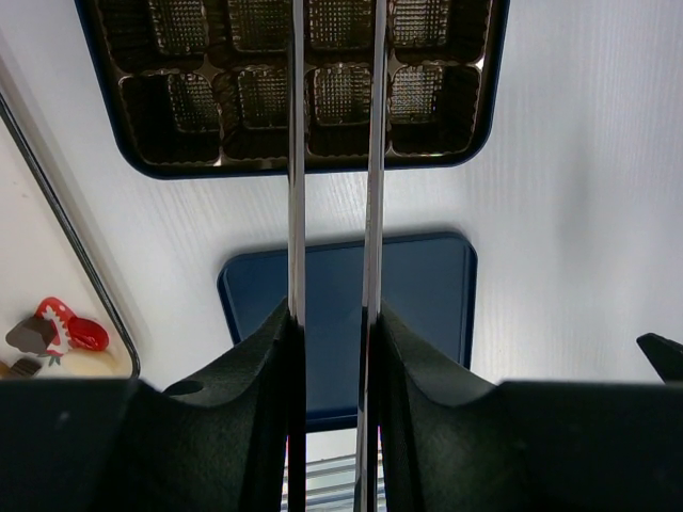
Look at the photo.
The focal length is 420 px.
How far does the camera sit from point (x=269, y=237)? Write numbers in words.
Two hundred ninety-one millimetres
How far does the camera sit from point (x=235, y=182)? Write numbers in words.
Two hundred seventy-one millimetres
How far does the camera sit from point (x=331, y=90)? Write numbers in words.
Two hundred thirty-nine millimetres
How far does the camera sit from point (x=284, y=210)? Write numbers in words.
Two hundred eighty-two millimetres
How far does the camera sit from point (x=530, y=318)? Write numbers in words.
Three hundred thirty-eight millimetres
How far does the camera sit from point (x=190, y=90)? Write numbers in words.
Two hundred thirty-eight millimetres
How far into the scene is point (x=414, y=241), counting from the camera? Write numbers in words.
Two hundred ninety-six millimetres
